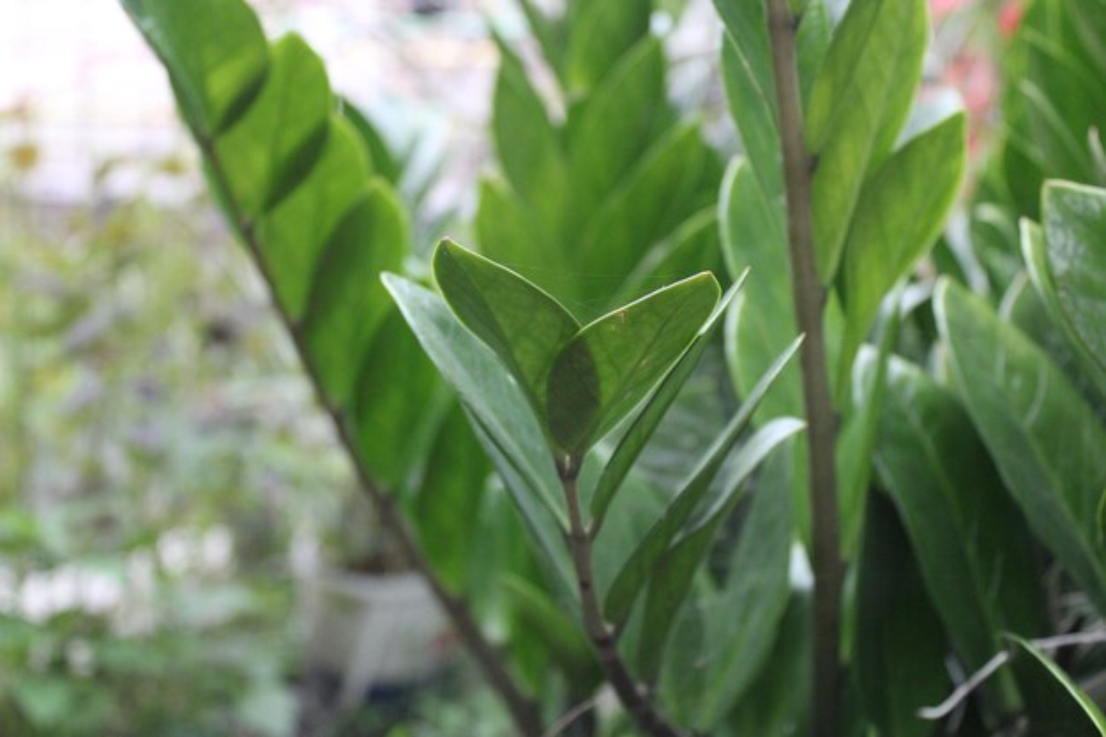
Query: Given the large leaf at x=956, y=516 and the pair of young leaves at x=575, y=350, return the one farther from the camera.
Result: The large leaf.
Query: Given the small leaf at x=684, y=501 and the surface at x=324, y=186, return the one farther from the camera.
Result: The surface at x=324, y=186.
Query: Given the surface at x=900, y=446 and the surface at x=433, y=439, return the one farther from the camera.
Result: The surface at x=433, y=439.
Query: What's the camera depth reading for the shiny green leaf at x=898, y=227? (Unit: cm) Round it.
Result: 46 centimetres.
